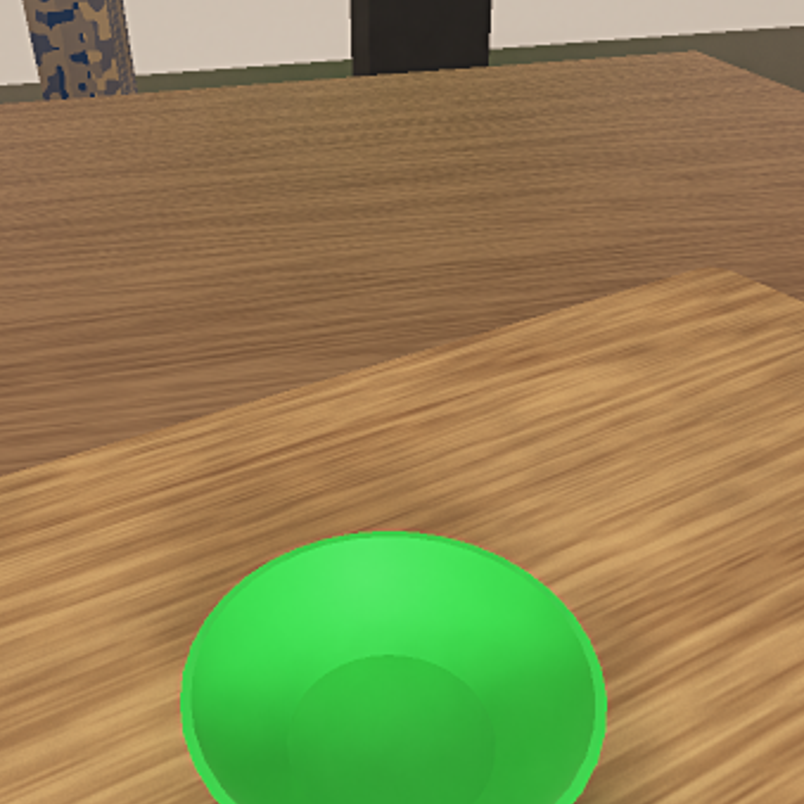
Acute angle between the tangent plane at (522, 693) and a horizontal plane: 43 degrees
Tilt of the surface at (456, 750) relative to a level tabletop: 0 degrees
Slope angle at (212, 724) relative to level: 60 degrees
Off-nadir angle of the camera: 57 degrees
